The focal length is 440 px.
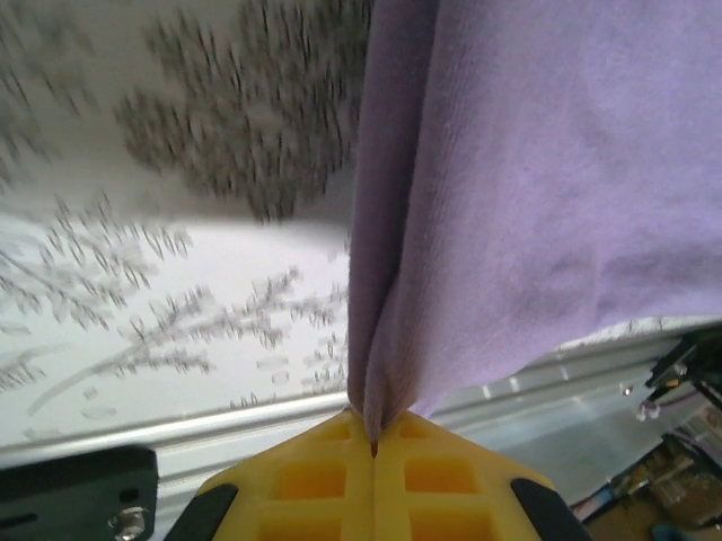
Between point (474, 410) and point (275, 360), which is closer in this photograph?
point (275, 360)

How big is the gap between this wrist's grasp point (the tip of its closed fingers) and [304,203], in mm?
59

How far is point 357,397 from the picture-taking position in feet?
0.310

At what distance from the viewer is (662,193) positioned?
165 mm

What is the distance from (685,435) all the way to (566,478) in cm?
23.7

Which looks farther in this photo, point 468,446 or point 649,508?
point 649,508

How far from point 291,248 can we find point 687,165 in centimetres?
14.6

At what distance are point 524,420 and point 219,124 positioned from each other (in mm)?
322

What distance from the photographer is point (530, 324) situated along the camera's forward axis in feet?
0.554

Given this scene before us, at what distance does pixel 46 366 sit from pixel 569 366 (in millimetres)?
289

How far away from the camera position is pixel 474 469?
6.7 cm

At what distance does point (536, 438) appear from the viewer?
390mm

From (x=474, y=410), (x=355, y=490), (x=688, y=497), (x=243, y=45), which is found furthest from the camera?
(x=688, y=497)

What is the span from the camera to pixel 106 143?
86 mm

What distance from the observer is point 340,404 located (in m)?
0.199

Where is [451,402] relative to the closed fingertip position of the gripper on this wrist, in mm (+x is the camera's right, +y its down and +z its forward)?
(48, 42, 160)

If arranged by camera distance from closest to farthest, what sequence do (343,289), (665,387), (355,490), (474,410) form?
(355,490)
(343,289)
(474,410)
(665,387)

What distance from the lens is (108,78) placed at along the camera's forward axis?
79 mm

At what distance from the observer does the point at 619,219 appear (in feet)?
0.539

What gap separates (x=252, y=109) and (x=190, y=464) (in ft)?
0.504

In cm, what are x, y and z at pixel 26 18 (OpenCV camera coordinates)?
(-5.4, -4.0, 6.9)

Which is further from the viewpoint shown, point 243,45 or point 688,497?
point 688,497

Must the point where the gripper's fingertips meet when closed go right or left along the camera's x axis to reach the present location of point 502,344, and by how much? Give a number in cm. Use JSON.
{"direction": "right", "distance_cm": 5.1}

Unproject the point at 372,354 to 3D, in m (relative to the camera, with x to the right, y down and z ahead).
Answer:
(0.002, 0.017, 0.090)

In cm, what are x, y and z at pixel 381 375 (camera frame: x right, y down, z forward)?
(0.3, 2.1, 9.0)

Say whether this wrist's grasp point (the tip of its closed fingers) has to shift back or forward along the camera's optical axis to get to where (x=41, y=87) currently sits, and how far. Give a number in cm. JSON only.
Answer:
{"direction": "back", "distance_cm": 1.8}
